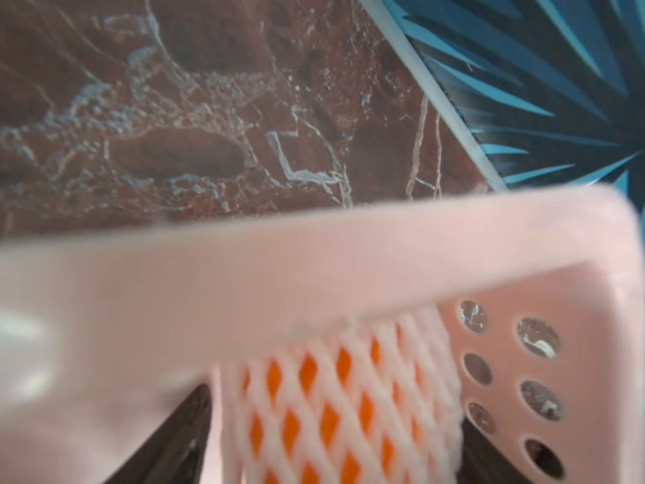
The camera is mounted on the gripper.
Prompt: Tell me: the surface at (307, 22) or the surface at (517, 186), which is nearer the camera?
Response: The surface at (307, 22).

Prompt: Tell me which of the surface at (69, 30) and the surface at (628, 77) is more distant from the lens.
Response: The surface at (628, 77).

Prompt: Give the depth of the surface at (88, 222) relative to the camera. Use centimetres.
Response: 8.2 cm.

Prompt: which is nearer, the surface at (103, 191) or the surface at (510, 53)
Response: The surface at (103, 191).

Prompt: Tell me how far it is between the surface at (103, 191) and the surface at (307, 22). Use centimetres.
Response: 9.6 cm.

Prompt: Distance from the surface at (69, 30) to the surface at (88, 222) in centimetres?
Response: 5.3 cm.

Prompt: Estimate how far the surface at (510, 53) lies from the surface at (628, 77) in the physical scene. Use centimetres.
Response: 4.4 cm.

